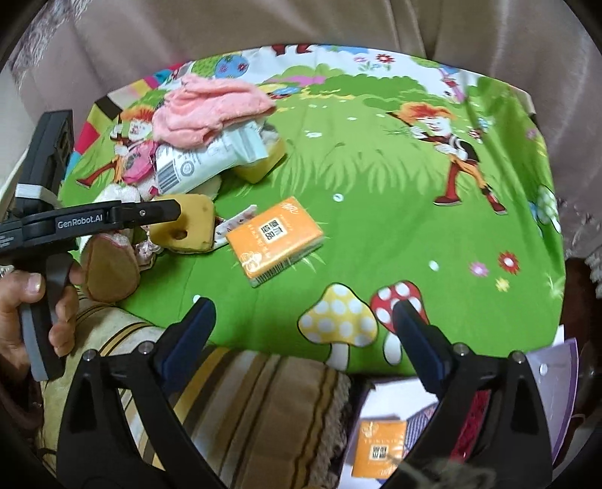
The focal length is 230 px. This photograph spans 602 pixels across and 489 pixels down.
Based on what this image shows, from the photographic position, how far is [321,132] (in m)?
0.312

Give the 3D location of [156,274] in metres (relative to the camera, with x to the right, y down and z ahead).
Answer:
(-0.164, 0.044, 0.216)

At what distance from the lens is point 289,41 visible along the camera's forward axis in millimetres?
430

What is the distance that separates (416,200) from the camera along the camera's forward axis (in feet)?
0.770

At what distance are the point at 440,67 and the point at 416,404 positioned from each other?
0.659 m

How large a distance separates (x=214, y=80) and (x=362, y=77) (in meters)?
0.329

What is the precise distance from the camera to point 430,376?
6.7 cm

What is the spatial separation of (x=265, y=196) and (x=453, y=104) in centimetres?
42.7

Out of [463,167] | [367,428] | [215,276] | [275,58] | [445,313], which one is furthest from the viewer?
[275,58]

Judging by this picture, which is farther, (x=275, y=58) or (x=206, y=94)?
(x=275, y=58)

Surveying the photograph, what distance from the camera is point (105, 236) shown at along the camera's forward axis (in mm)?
162

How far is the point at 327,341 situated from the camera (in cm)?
17.2

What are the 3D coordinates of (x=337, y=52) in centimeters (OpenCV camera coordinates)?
(8.1, -44.2, 43.3)

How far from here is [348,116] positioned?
1.097ft

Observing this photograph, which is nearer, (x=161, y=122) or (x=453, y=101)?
(x=161, y=122)

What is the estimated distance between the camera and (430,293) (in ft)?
0.596

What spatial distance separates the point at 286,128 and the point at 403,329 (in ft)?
1.039

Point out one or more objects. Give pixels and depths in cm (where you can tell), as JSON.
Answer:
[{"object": "orange tissue pack", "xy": [276, 239], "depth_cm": 19.3}, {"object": "purple-rimmed white box", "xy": [553, 406]}, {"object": "striped cushion", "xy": [259, 406], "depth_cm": 11.2}]
